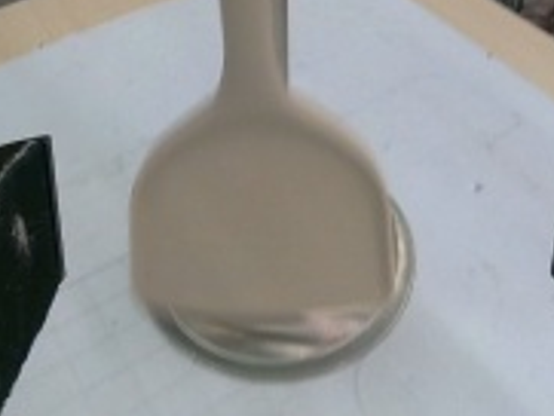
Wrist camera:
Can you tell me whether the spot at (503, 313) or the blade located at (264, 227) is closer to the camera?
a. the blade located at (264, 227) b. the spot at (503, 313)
a. the blade located at (264, 227)

